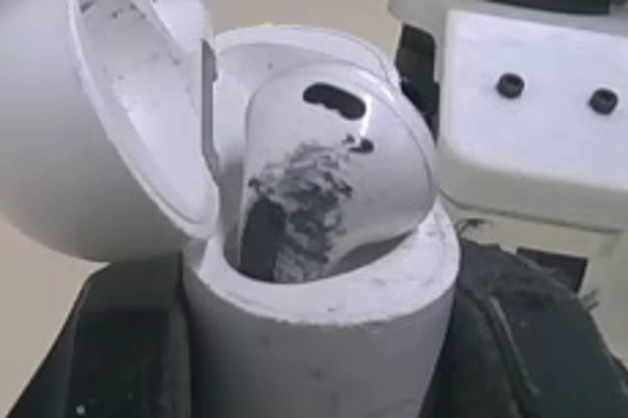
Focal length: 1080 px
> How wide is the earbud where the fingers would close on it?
1.4cm
